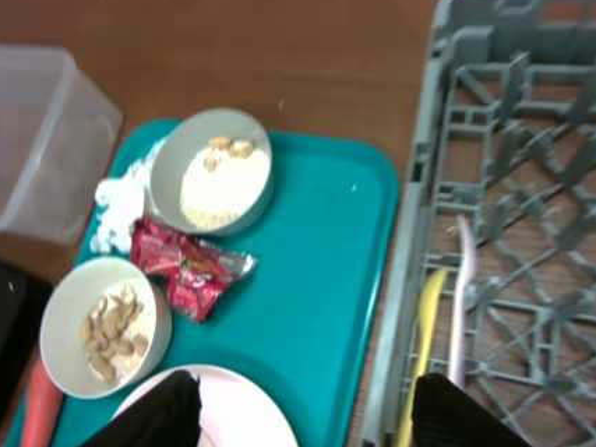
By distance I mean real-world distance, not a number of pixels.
Between the point at <543, 330> and the point at <123, 90>, the distance is 503mm.
Between the point at <409, 361> and the point at <123, 90>, the object deeper in the scene is the point at <123, 90>.
The z-distance from the camera to the point at <384, 182> is 404mm.
The point at <369, 409> appears at a camera distance of 263mm.
The Euclidean distance from the point at <384, 182> to the point at <457, 50> measures 123mm.
The camera's distance to the point at <363, 280> is greater than its distance to the point at <543, 330> by 57mm.
